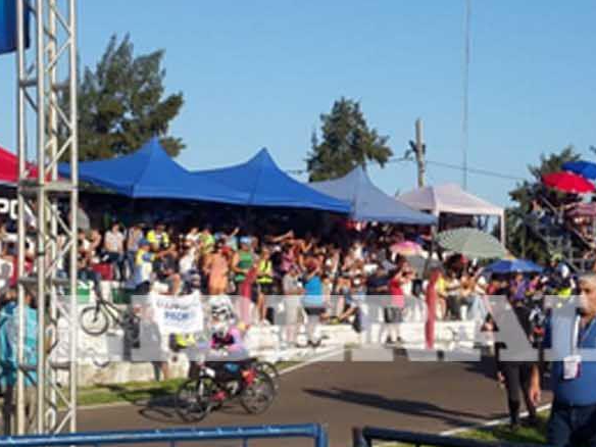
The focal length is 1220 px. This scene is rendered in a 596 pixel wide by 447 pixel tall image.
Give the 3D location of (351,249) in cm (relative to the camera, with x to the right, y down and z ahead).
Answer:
(130, 64, 2952)

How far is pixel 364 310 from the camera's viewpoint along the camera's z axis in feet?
75.6

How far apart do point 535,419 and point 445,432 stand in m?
1.01

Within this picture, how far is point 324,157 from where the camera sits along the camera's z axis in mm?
57598

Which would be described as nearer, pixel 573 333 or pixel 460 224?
pixel 573 333

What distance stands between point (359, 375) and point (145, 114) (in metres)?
36.2

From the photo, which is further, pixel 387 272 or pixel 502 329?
pixel 387 272

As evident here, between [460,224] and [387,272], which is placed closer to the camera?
[387,272]

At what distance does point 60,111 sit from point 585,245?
87.6ft

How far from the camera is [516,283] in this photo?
23670 millimetres

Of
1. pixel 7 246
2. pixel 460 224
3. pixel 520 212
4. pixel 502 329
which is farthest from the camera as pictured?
pixel 520 212

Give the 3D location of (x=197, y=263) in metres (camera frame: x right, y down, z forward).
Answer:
(-1.93, 0.78, 23.58)

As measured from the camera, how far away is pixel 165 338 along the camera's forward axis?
18462 millimetres

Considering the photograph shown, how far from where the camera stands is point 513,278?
988 inches

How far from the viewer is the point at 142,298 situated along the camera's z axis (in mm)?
19478

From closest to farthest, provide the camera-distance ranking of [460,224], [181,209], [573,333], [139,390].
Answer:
[573,333] < [139,390] < [181,209] < [460,224]

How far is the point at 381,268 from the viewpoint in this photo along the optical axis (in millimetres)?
27229

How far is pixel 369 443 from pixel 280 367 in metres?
15.0

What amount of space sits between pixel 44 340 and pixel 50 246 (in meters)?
0.71

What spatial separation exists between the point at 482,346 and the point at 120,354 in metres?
6.15

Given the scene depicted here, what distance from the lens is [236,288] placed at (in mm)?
22856

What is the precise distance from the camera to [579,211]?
114 feet

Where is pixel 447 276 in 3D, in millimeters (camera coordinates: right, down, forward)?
(3173, 1116, 25719)
